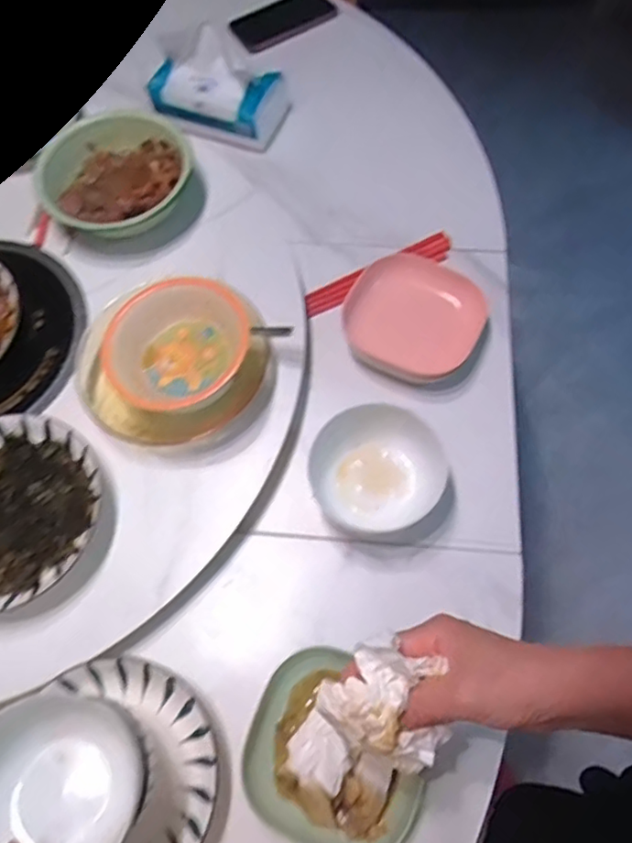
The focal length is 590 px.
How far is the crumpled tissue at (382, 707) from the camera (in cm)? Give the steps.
Opposite edges: (332, 725), (447, 726)
Physical size ~ 7.3 cm
Size in pixels = sqrt((447 - 332)**2 + (726 - 725)**2) = 115 px
Depth = focal length * physical size / size in pixels = 590 * 7.3 / 115 = 37.5 cm
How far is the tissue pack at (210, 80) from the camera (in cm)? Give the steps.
Opposite edges: (167, 56), (277, 132)
Physical size ~ 17.4 cm
Size in pixels = sqrt((277 - 167)**2 + (132 - 56)**2) = 134 px
Depth = focal length * physical size / size in pixels = 590 * 17.4 / 134 = 76.6 cm
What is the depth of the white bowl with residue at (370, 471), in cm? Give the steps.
Opposite edges: (307, 471), (450, 471)
Physical size ~ 13.9 cm
Size in pixels = 450 - 307 = 143 px
Depth = focal length * physical size / size in pixels = 590 * 13.9 / 143 = 57.3 cm
